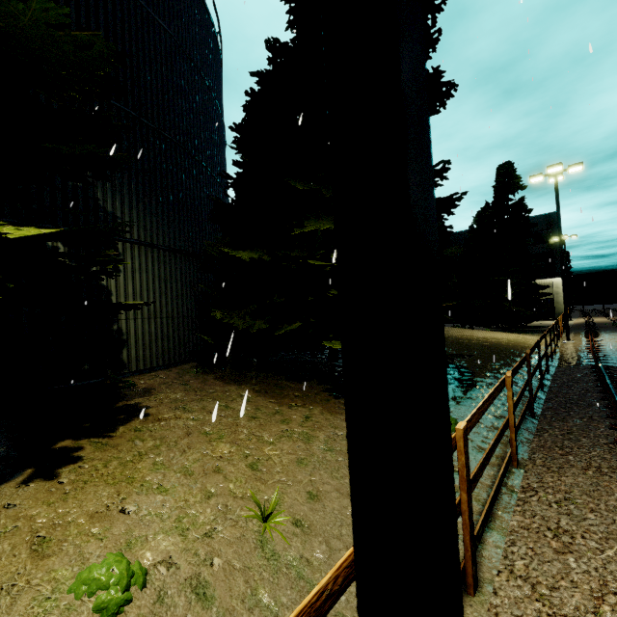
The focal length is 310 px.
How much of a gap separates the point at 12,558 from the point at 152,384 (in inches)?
173

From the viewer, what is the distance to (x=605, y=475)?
402 cm

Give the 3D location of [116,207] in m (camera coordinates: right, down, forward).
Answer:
(-4.31, -2.26, 6.92)

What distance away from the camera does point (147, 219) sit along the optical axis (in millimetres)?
7590

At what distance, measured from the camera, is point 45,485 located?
123 inches

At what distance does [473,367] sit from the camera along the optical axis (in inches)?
362

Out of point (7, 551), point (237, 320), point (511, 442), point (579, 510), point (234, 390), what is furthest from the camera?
point (237, 320)

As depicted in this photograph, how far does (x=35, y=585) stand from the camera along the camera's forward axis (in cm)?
213

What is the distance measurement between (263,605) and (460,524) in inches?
87.6

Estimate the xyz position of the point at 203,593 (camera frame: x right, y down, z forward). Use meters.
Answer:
(-0.83, 2.26, 2.44)

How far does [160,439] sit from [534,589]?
4.42 m

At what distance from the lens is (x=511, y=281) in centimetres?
2547

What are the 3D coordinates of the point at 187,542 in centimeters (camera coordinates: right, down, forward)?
(-109, 210, 277)

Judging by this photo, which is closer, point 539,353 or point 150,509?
point 150,509

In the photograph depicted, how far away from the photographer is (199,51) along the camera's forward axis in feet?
33.3

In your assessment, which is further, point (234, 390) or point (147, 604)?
point (234, 390)

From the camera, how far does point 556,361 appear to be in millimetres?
12820

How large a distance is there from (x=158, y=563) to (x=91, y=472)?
5.08 feet

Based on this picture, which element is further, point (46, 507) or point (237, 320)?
point (237, 320)

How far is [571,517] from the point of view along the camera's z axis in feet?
11.1

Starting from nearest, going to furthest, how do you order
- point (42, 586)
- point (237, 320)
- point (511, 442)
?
point (42, 586) < point (511, 442) < point (237, 320)

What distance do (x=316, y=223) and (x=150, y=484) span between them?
577 cm

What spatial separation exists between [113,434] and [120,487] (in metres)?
1.31
